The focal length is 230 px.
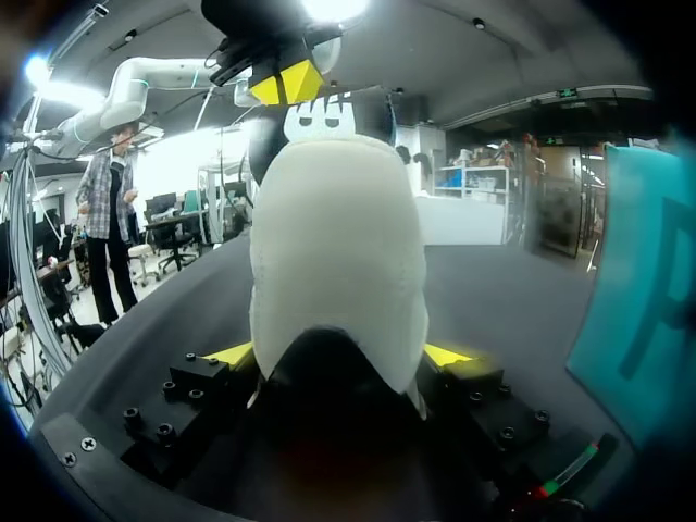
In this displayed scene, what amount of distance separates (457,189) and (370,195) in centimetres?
471.2

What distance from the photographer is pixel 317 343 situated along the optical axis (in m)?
0.071

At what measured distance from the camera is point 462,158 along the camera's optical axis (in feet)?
11.653

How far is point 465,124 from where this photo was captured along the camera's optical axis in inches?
148.91

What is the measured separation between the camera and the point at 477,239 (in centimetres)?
45.8

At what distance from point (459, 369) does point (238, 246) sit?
1.598 ft

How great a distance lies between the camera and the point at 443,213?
1.407ft

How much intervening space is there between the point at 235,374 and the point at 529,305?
0.271 metres

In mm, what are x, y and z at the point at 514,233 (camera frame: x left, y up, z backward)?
(-2608, 456, -2685)

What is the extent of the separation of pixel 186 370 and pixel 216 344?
0.098m

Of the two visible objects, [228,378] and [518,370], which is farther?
[518,370]

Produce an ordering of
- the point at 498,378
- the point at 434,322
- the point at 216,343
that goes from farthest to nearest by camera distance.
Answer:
the point at 434,322 > the point at 216,343 > the point at 498,378

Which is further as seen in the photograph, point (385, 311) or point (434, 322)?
point (434, 322)

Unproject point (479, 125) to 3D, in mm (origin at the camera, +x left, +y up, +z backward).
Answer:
(-2931, 2920, -3546)

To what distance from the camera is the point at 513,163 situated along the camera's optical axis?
7.837ft

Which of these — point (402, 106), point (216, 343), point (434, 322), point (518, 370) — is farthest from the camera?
point (402, 106)

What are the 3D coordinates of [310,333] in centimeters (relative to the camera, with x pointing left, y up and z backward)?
(1.0, -2.3, -7.2)

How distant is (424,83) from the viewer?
294.0 centimetres

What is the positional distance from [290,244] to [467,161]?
14.736ft

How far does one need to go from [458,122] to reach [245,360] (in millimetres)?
5586

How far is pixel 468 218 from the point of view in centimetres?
43.8

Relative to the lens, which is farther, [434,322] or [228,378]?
[434,322]

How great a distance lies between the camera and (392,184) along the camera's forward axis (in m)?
0.072
